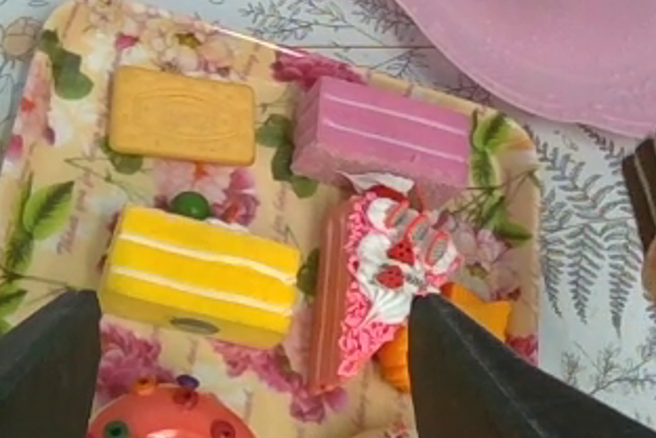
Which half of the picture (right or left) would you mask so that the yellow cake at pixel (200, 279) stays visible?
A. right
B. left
A
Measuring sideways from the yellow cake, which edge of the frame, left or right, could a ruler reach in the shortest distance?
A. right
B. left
B
